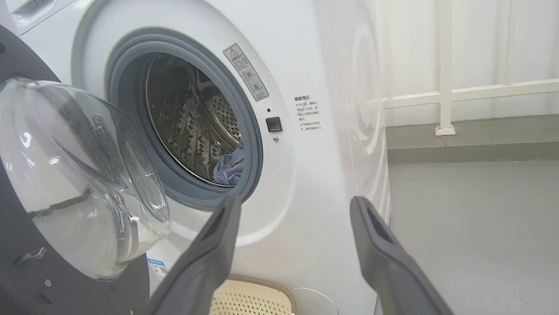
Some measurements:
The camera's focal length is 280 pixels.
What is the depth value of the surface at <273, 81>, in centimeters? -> Looks like 39.2 cm.
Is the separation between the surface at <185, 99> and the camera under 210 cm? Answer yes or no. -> Yes
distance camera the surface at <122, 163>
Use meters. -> 0.401 m.
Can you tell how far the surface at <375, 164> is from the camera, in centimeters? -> The surface at <375, 164> sits about 64.2 cm away.
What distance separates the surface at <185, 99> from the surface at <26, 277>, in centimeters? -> Estimated: 74.7 cm.
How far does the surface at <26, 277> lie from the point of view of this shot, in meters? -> Roughly 0.219 m.
